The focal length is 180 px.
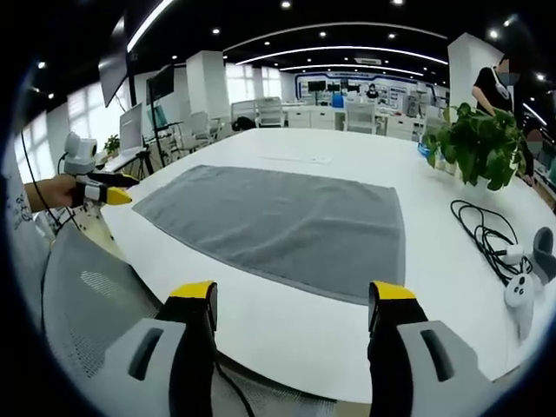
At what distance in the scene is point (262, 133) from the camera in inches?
44.22

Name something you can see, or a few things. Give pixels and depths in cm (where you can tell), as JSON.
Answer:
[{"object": "potted plant", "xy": [478, 148]}, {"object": "white table", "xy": [434, 313]}, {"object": "white controller", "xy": [521, 290]}, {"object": "black cable", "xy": [486, 234]}, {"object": "grey towel", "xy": [287, 221], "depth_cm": 35.4}]

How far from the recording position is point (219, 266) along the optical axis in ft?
0.884

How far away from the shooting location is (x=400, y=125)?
2126mm

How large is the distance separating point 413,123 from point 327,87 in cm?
375.3

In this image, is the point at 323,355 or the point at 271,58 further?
the point at 271,58

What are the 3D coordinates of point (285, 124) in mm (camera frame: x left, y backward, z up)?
(27, -2985, 1350)

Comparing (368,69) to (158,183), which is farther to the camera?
(368,69)

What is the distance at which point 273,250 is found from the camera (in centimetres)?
29.5

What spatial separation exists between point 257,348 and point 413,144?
1.125 m

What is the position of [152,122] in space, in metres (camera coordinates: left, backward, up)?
(1.478, -1.487, 0.881)

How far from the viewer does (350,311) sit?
0.193m

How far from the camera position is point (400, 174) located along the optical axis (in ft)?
1.663

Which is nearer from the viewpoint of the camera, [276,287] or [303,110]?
[276,287]

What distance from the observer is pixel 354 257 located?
0.266 metres

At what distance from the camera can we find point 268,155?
0.706m

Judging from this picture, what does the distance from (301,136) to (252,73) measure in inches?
246.86

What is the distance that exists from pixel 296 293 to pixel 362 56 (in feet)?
22.477
